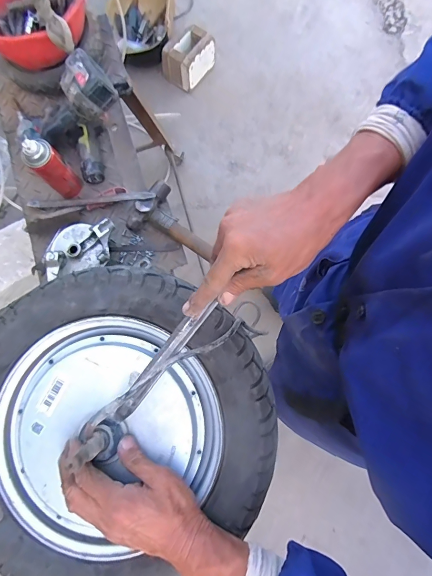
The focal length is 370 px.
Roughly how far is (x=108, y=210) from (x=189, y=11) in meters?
1.85

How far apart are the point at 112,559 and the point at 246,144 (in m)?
1.70

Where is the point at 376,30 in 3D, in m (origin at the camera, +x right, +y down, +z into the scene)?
(0.914, -1.465, 2.110)

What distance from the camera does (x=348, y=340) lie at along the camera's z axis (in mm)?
385

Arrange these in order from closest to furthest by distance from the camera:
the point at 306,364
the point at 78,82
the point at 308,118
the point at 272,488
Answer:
the point at 306,364 < the point at 78,82 < the point at 272,488 < the point at 308,118

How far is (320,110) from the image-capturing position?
6.323 ft

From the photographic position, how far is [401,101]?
1.058 ft

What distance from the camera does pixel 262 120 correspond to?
5.969 feet

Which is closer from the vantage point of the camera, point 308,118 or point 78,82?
point 78,82

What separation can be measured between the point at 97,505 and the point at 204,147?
5.496 feet

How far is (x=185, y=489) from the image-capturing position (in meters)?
0.39

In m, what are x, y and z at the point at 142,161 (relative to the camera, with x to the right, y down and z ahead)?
(-0.341, -0.587, 1.726)

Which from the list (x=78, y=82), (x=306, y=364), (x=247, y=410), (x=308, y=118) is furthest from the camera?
(x=308, y=118)

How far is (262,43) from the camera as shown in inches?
78.78

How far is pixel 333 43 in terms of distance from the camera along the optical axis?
80.75 inches

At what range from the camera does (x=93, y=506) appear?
14.72 inches

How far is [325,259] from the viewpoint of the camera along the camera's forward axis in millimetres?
495

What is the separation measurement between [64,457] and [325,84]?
214.8 centimetres

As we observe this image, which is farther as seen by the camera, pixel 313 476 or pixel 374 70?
pixel 374 70

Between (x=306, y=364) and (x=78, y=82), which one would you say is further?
(x=78, y=82)

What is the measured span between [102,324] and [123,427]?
124 millimetres

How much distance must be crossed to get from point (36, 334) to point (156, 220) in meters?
0.41

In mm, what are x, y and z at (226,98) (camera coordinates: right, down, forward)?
(48, -890, 1745)
